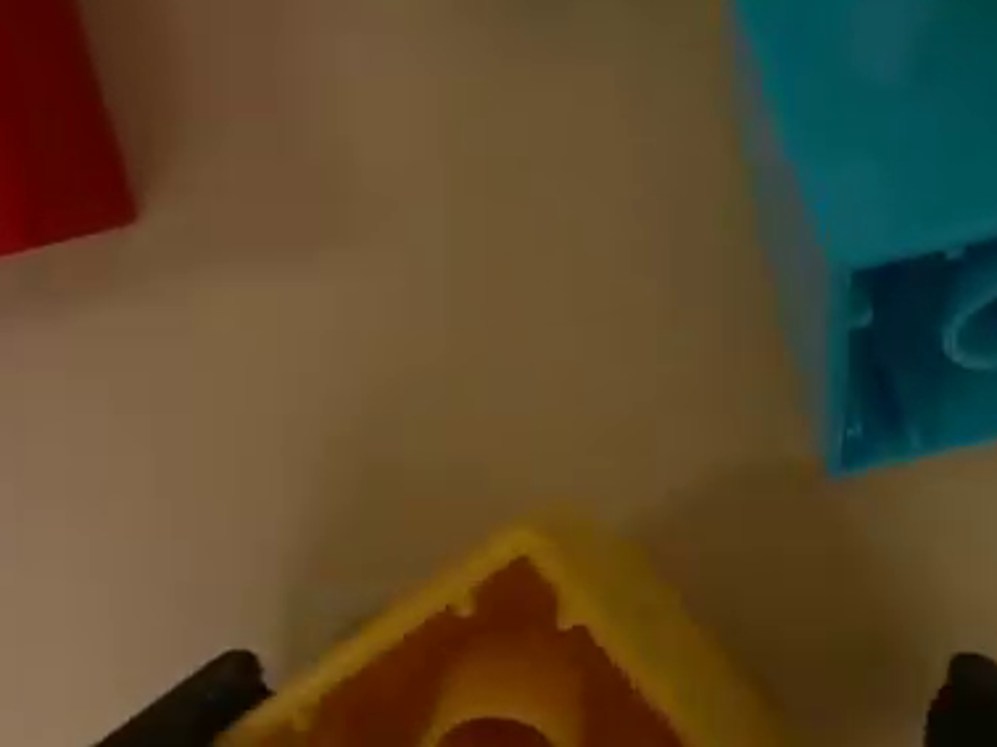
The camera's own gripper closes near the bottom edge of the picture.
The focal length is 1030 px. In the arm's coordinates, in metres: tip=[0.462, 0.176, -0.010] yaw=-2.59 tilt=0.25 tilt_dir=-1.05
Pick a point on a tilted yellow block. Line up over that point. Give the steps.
Tilted yellow block: pixel (639, 740)
Spot straight below the gripper: (600, 713)
Gap right in the image ≈ 0.002 m
Gap up in the image ≈ 0.002 m
Image right, in the arm's axes = (cos(yaw), sin(yaw)) = (cos(-2.59), sin(-2.59)) = (-0.852, -0.524)
Image up, in the arm's axes = (-sin(yaw), cos(yaw)) = (0.524, -0.852)
Move = gap right · image right + gap up · image up = 0.002 · (-0.852, -0.524) + 0.002 · (0.524, -0.852) = (-0.001, -0.003) m
New position = tip + move = (0.462, 0.176) + (-0.001, -0.003) = (0.461, 0.173) m
Length of the move = √((-0.001)² + (-0.003)²) = 0.003 m
Already lined up (within 0.02 m)? 0.003 < 0.02, so yes
